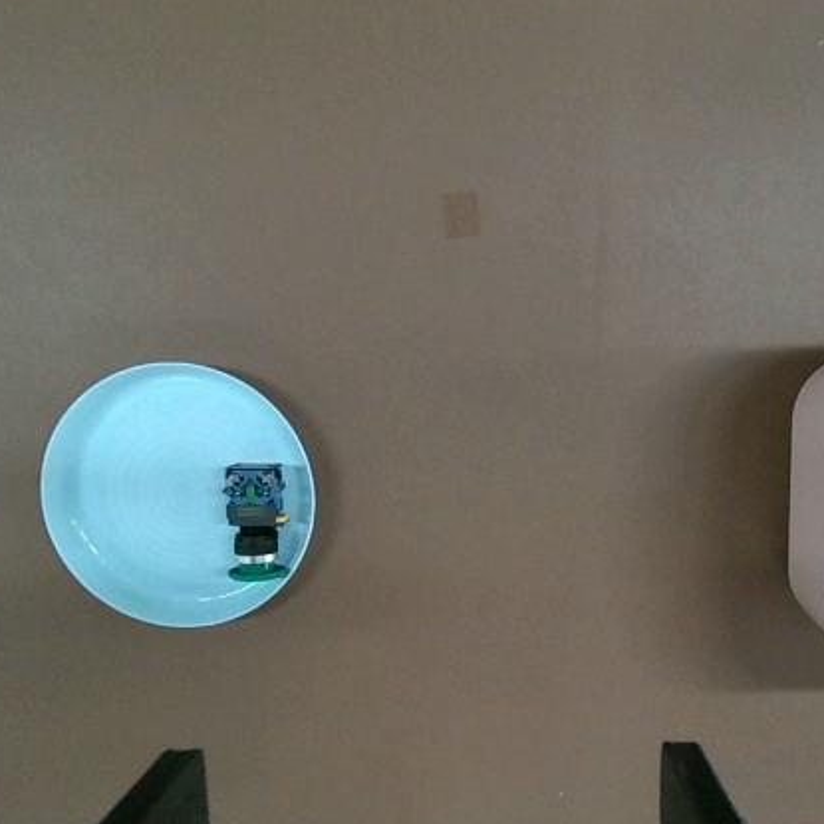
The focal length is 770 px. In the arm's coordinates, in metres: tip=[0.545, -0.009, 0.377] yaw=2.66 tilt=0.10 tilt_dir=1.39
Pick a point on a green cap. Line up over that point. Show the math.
Green cap: pixel (253, 519)
Where the gripper would land: (456, 459)
Error right in the picture ~ -0.136 m
Error up in the picture ~ -0.031 m
Picture right, in the arm's axes = (cos(yaw), sin(yaw)) = (cos(2.66), sin(2.66)) = (-0.886, 0.463)
Picture up, in the arm's axes = (-sin(yaw), cos(yaw)) = (-0.463, -0.886)
Move = error right * picture right + error up * picture up = -0.136 * (-0.886, 0.463) + (-0.031) * (-0.463, -0.886) = (0.135, -0.036) m
Goal = tip + move = (0.545, -0.009) + (0.135, -0.036) = (0.680, -0.045) m
Length of the move = sqrt(0.135**2 + (-0.036)**2) = 0.140 m
Lined up before moving (within 0.02 m)? 0.140 >= 0.02, so no
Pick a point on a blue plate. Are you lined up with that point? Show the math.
Blue plate: pixel (134, 489)
Where the gripper would land: (456, 459)
Error right in the picture ~ -0.225 m
Error up in the picture ~ -0.014 m
Picture right, in the arm's axes = (cos(yaw), sin(yaw)) = (cos(2.66), sin(2.66)) = (-0.886, 0.463)
Picture up, in the arm's axes = (-sin(yaw), cos(yaw)) = (-0.463, -0.886)
Move = error right * picture right + error up * picture up = -0.225 * (-0.886, 0.463) + (-0.014) * (-0.463, -0.886) = (0.206, -0.092) m
Goal = tip + move = (0.545, -0.009) + (0.206, -0.092) = (0.751, -0.101) m
Length of the move = sqrt(0.206**2 + (-0.092)**2) = 0.226 m
Lined up (within 0.02 m)? 0.226 >= 0.02, so no
